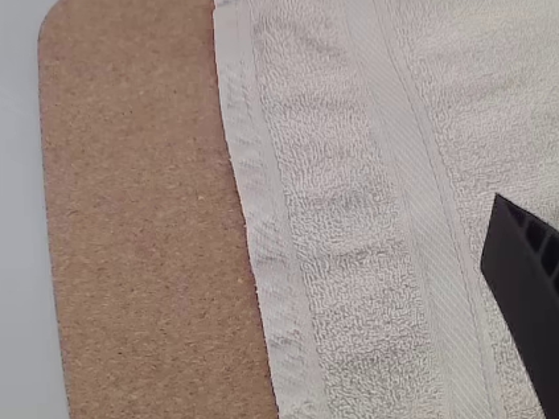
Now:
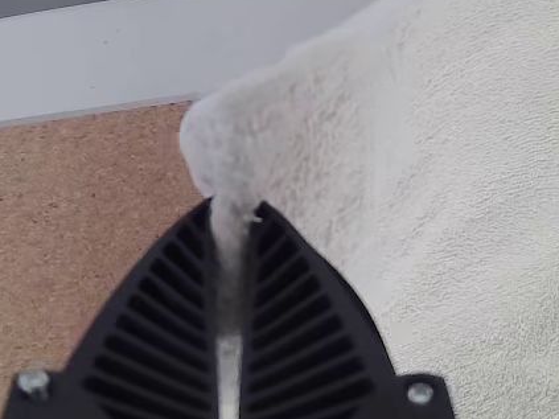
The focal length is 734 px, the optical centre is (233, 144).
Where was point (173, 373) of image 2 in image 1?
on the gripper
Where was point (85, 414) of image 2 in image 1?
on the gripper
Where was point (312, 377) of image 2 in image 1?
on the gripper
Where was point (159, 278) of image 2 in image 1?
on the gripper
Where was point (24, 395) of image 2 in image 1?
on the gripper
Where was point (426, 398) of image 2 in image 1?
on the gripper
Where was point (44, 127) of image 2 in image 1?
out of view
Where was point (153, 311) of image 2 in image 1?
on the gripper
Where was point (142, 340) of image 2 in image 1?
on the gripper
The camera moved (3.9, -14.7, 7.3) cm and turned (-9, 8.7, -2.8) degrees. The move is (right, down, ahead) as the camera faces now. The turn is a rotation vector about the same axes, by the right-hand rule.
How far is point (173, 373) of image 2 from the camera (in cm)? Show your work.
Same point in image 1: it moves with the camera, so can't triangulate
Depth by eye ≈ 7.9 cm
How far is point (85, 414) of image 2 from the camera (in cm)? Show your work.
Same point in image 1: it moves with the camera, so can't triangulate
Depth by eye ≈ 6.5 cm
